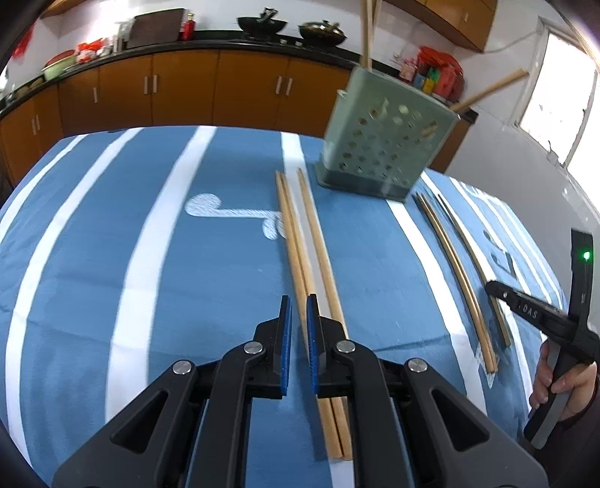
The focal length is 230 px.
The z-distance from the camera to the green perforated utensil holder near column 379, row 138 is 21.7 cm.
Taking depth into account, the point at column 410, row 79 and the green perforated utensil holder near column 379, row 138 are 198.3 cm apart.
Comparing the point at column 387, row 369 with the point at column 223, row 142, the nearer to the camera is the point at column 387, row 369.
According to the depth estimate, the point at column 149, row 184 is 20.1 cm from the camera.
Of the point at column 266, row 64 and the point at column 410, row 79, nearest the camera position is the point at column 266, row 64.
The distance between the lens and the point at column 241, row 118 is 117.2 cm.
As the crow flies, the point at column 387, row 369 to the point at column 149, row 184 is 25.4 cm.
